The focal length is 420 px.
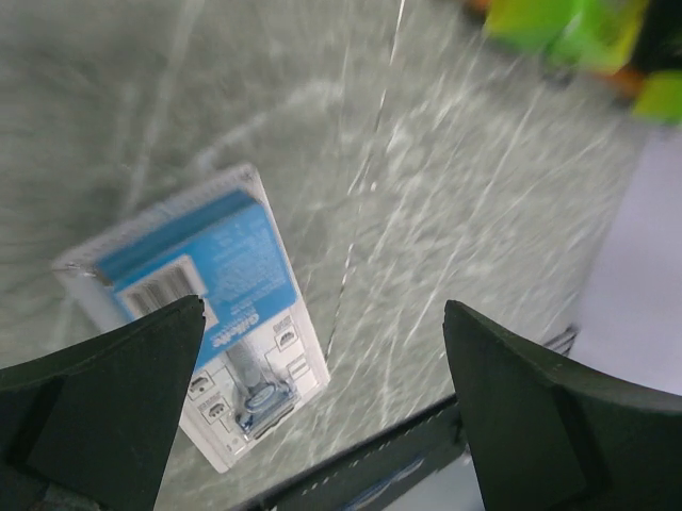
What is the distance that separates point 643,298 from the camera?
2.339 ft

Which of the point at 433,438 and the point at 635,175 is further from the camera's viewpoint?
the point at 635,175

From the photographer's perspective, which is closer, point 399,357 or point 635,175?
point 399,357

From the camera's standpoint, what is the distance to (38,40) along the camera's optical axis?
14.7 cm

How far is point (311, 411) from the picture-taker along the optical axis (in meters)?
0.339

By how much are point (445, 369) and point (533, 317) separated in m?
0.213

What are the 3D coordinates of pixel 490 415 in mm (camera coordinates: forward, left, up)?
(102, -37, -39)

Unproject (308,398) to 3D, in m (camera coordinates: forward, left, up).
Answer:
(0.326, 0.024, -0.110)

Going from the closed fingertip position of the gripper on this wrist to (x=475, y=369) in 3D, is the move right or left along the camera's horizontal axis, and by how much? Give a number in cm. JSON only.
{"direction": "right", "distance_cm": 4.3}

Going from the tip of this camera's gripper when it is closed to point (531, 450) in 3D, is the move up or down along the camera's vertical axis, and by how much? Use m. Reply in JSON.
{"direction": "down", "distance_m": 0.020}

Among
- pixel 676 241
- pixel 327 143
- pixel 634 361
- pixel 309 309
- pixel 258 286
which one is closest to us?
pixel 258 286

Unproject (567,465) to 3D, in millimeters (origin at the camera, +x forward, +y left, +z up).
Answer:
(68, -38, -34)

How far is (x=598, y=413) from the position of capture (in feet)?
0.197

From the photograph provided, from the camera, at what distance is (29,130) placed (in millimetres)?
154

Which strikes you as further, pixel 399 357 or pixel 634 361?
pixel 634 361

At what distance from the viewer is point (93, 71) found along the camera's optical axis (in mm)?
160

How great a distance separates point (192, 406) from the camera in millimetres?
253

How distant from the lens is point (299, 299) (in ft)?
0.914

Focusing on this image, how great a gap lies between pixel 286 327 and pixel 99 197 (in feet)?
0.463

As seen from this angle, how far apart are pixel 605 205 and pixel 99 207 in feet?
2.265

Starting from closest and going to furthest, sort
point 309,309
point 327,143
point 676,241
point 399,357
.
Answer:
point 327,143 < point 309,309 < point 399,357 < point 676,241

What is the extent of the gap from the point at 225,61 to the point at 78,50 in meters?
0.059

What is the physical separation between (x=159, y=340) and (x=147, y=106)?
113 millimetres

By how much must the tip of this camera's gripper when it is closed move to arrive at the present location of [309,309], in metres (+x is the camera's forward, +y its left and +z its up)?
(0.141, 0.015, -0.018)

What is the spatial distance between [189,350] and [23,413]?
69 millimetres

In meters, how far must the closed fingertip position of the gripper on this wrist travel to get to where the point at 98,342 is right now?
0.073

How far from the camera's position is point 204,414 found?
26.2cm
